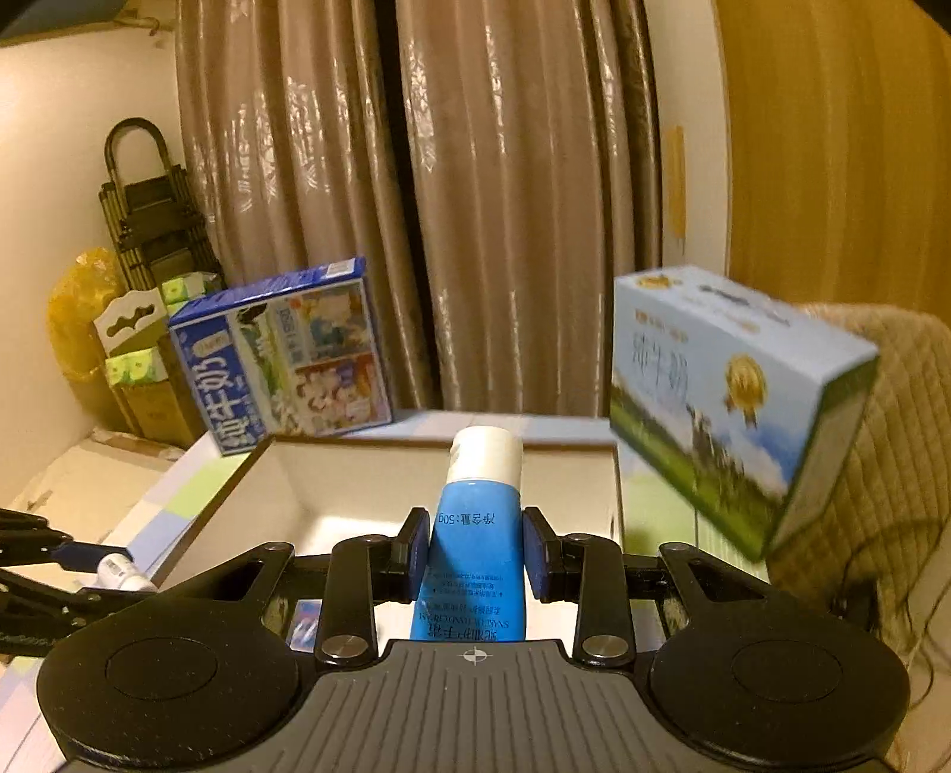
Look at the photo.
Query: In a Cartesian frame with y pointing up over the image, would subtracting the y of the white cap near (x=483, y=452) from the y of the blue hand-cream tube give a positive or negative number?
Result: Negative.
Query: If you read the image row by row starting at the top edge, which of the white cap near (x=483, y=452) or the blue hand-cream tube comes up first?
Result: The white cap.
